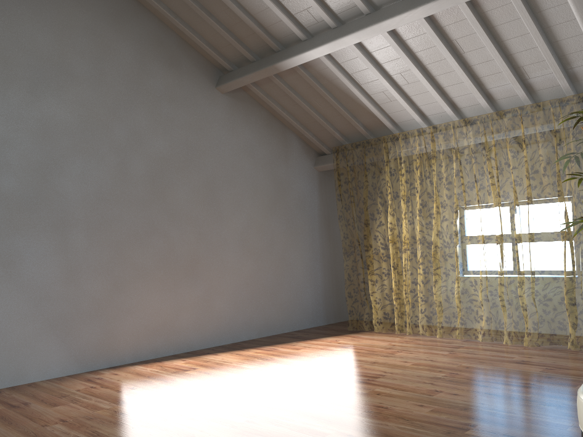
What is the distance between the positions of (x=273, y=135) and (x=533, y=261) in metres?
13.9

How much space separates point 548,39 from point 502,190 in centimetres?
936

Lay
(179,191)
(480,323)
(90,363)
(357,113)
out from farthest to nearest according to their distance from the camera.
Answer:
(480,323) > (357,113) > (179,191) > (90,363)

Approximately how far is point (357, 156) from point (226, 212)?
37.3 ft

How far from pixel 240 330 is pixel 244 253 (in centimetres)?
99

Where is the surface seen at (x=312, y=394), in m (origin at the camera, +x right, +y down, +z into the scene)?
(0.17, 1.38, 4.28)

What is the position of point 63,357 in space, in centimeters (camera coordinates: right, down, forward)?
(-225, 137, 540)

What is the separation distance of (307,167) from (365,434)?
525cm

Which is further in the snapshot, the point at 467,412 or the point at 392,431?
the point at 467,412

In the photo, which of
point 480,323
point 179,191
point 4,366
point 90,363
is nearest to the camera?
point 4,366

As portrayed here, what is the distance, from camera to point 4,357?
502 cm

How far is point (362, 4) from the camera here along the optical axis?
17.4ft

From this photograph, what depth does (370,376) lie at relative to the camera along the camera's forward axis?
4.78m

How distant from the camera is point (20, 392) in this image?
188 inches

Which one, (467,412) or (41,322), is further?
(41,322)

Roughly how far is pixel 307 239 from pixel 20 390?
14.1ft

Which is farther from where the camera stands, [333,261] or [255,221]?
[333,261]

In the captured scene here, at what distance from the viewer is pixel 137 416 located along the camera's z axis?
3892mm

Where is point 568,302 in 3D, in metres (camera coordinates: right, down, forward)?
(8.89, 2.69, 17.46)

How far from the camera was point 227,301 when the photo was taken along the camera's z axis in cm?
688

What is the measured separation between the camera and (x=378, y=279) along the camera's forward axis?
56.4 ft

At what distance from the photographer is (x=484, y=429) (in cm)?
329

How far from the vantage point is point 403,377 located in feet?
15.3
